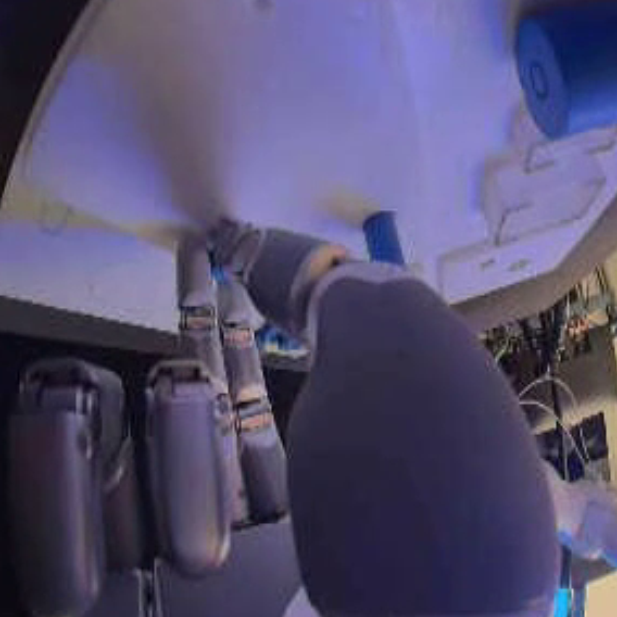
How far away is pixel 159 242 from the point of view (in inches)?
4.93

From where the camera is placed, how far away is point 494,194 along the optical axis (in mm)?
137

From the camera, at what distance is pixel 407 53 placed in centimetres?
7.5

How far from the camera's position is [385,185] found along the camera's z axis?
0.13 metres

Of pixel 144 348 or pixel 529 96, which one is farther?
pixel 144 348

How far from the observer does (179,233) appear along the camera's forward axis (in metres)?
0.12

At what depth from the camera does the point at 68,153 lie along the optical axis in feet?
0.24

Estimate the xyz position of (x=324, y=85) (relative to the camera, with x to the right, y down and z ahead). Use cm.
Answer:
(0.5, -5.5, 8.2)

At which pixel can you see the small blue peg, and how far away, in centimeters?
(383, 235), 12.9 centimeters

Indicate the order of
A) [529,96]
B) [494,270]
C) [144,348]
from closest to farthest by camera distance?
[529,96] → [494,270] → [144,348]

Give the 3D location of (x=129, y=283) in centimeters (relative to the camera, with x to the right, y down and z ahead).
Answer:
(-11.1, -1.5, 16.3)

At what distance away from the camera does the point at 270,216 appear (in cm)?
13.2

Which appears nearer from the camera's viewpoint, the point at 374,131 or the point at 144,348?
the point at 374,131

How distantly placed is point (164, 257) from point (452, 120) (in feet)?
0.48

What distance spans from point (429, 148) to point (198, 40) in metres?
0.09

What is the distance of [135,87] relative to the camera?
0.07 m

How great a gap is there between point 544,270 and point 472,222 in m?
0.22

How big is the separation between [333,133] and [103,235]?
110 millimetres

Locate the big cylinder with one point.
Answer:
(600,66)
